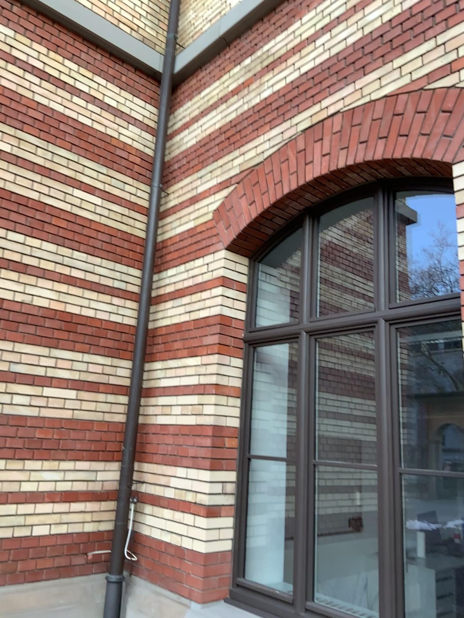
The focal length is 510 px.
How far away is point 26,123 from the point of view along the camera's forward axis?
152 inches

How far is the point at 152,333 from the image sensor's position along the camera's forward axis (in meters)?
4.06

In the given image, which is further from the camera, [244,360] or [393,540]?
[244,360]

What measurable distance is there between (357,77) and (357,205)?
30.6 inches

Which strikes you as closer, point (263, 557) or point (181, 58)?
point (263, 557)

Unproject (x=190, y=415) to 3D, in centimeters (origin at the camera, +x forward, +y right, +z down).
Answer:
(364, -28, 80)

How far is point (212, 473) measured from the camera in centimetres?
337

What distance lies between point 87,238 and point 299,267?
1.74 metres

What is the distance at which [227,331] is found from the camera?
3654mm

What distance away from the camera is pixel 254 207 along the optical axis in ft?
11.7

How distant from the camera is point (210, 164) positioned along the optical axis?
4098 mm

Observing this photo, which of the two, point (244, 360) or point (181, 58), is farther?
point (181, 58)

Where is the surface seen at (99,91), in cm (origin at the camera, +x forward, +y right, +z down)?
(432, -111, -177)

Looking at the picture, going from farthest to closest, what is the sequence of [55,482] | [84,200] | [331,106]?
[84,200] → [55,482] → [331,106]

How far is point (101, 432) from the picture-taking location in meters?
3.85

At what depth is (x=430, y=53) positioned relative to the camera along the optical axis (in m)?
2.71

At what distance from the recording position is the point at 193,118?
14.7ft

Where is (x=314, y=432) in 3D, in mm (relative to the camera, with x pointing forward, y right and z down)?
(3213, 519, 811)

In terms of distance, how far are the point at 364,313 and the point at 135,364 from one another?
6.10ft

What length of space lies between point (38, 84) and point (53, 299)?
167 centimetres

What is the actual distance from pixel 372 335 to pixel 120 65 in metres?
3.28

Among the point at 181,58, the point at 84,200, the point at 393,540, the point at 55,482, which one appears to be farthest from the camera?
the point at 181,58

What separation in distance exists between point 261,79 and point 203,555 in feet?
10.9
